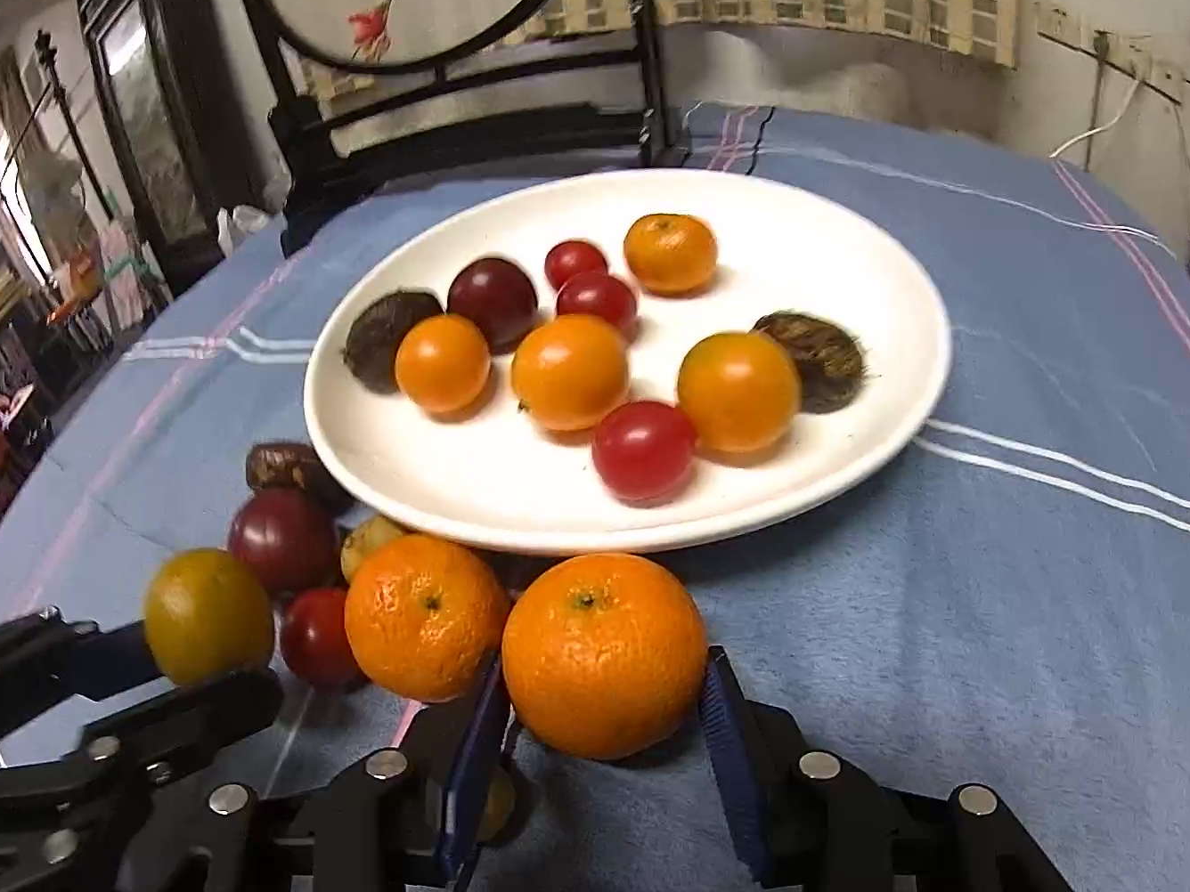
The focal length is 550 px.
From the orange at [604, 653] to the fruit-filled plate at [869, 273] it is 0.203 m.
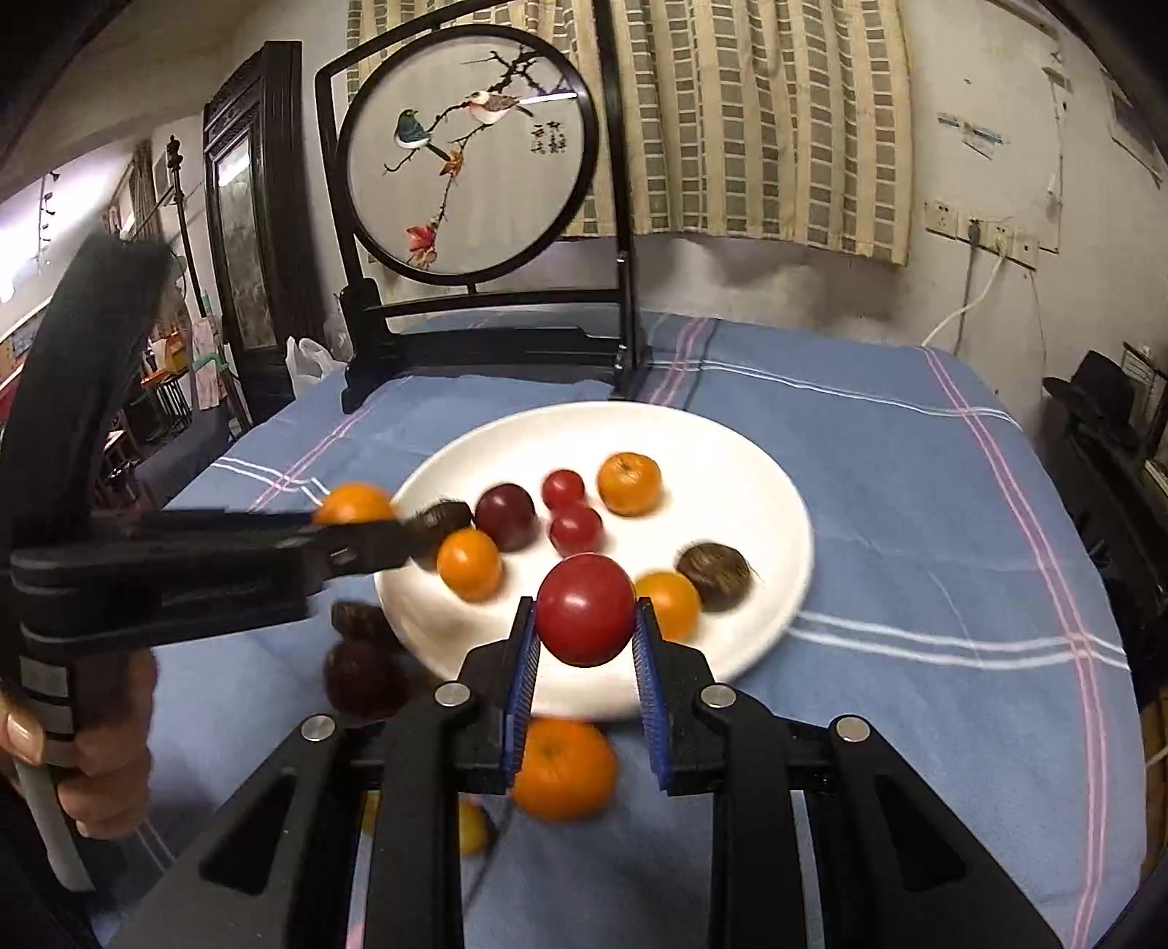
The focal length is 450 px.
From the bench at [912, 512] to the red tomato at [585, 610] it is 0.294 m.
